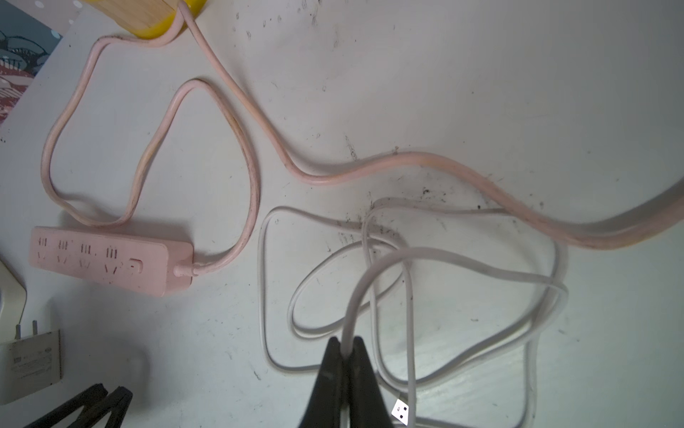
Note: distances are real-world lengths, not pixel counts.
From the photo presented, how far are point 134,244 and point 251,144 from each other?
0.138 meters

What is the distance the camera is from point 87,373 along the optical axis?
280mm

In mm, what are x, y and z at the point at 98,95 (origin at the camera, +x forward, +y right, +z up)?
(296, -303, 134)

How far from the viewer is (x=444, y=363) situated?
15.7 centimetres

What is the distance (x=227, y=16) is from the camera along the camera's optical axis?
9.11 inches

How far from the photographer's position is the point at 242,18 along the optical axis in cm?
22.5

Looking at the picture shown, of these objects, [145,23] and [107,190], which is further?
[107,190]

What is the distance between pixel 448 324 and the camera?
0.514 ft

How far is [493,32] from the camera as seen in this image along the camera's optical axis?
15.5 centimetres

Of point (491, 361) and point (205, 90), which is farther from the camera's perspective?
point (205, 90)

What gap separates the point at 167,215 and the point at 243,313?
0.127m

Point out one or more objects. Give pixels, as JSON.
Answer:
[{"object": "white charging cable", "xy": [407, 259]}]

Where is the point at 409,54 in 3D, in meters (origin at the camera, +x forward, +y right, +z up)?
(0.173, 0.047, 0.106)

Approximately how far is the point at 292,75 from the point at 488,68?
5.81 inches

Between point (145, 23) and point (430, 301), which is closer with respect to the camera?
point (430, 301)

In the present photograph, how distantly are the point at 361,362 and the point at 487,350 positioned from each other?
115 mm

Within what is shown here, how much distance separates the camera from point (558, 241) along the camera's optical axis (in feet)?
0.459

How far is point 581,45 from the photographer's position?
140 mm
